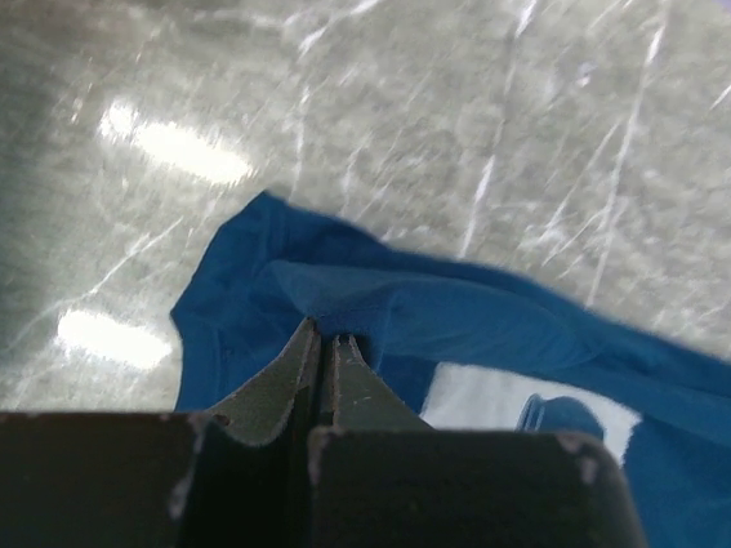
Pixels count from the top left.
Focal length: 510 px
distance from camera to the spot at pixel (625, 182): 0.368 meters
distance from camera to the spot at pixel (10, 58): 0.269 meters
distance from camera to the spot at pixel (424, 30): 0.319 meters
distance from camera to the spot at pixel (56, 41): 0.273 meters
distance from camera to the spot at pixel (494, 87): 0.335 meters
distance from camera to the spot at pixel (246, 279): 0.311 meters
